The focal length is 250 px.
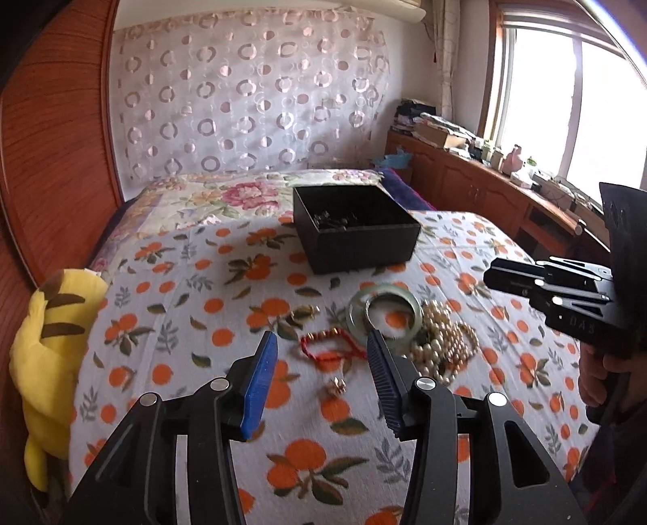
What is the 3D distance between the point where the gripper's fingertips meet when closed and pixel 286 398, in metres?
0.074

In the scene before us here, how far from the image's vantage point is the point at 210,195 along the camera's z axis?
1.053m

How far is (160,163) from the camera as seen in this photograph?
159.0cm

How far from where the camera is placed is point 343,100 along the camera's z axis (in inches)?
67.76

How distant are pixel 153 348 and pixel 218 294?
0.291 ft

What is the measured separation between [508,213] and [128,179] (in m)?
2.807

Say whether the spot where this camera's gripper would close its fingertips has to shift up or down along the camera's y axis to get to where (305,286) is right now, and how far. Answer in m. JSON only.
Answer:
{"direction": "up", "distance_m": 0.022}

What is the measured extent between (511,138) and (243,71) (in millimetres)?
2167

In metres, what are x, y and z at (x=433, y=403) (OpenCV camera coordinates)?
(0.034, 0.040, 0.064)

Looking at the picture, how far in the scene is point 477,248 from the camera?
0.355 metres

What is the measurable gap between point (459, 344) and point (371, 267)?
135 mm

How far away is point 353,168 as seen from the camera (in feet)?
7.015

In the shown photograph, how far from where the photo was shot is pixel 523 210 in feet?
3.257

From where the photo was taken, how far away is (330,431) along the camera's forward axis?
151 mm

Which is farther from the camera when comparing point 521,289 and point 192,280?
point 192,280

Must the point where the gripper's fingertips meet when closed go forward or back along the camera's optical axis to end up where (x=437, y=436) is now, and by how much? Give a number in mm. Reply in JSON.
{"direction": "back", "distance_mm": 80}

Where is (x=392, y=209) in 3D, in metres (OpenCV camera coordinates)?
(0.094, -0.088, 0.318)

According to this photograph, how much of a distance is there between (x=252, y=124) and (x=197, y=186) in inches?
37.42

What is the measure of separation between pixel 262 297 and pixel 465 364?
0.210 m

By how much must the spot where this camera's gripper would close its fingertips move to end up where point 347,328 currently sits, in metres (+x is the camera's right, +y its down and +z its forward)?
(0.022, 0.014, 0.093)

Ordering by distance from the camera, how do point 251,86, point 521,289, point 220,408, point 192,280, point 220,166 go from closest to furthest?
point 220,408 → point 521,289 → point 192,280 → point 251,86 → point 220,166

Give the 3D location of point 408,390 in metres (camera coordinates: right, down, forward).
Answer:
(0.029, 0.039, 0.074)

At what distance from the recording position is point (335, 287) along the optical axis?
263 millimetres

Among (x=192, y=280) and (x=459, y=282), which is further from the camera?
(x=459, y=282)

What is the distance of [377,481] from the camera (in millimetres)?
121

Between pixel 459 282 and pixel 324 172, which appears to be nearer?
pixel 459 282

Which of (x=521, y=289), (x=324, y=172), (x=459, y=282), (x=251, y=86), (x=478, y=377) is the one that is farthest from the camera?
(x=251, y=86)
